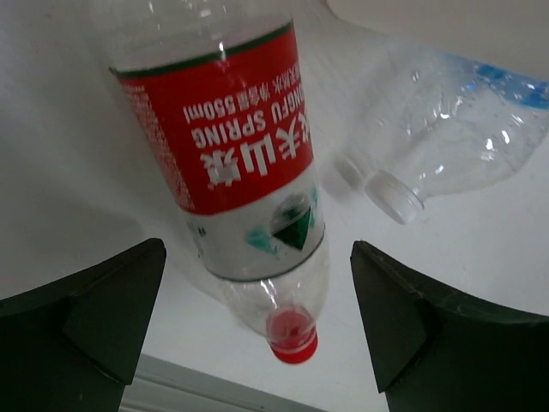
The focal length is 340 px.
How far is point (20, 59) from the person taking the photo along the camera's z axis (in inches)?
4.95

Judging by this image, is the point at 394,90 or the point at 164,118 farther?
the point at 394,90

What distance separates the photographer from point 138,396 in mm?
239

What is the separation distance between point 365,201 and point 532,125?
6.33 inches

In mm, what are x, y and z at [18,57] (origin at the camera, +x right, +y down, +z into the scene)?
(-94, -57, 125)

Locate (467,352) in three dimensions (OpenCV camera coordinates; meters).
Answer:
(0.037, 0.027, 0.063)

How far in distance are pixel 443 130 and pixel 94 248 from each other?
231 millimetres

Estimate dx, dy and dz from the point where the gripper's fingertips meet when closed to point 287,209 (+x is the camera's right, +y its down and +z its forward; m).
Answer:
(0.013, -0.017, -0.017)

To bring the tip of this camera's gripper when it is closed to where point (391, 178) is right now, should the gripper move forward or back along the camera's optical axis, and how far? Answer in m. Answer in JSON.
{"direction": "forward", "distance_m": 0.034}

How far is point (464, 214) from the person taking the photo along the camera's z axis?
288 millimetres

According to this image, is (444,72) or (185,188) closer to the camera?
(185,188)

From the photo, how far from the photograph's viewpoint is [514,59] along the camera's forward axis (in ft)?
0.303

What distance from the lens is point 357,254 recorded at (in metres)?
0.139

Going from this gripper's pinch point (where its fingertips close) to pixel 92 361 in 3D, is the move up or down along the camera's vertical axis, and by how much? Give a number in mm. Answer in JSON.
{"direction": "down", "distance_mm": 25}

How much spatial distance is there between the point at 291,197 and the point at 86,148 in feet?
0.310

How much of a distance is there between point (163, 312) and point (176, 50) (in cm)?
16.3

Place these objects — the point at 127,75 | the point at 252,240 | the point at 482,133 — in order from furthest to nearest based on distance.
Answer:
the point at 482,133 → the point at 252,240 → the point at 127,75

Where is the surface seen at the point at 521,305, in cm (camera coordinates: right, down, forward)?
(33.5, 12.6, 43.9)

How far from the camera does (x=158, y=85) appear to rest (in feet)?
0.329

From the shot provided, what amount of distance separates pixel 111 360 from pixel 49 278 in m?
0.095

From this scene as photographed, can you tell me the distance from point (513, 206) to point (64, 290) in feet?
1.200

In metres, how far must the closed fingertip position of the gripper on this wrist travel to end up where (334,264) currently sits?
0.120

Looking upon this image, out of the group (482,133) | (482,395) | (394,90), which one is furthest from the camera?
(482,133)

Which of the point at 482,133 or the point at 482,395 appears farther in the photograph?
the point at 482,133

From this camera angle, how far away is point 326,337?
0.294 meters

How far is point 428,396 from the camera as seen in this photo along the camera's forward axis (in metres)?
0.079

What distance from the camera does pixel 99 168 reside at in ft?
0.509
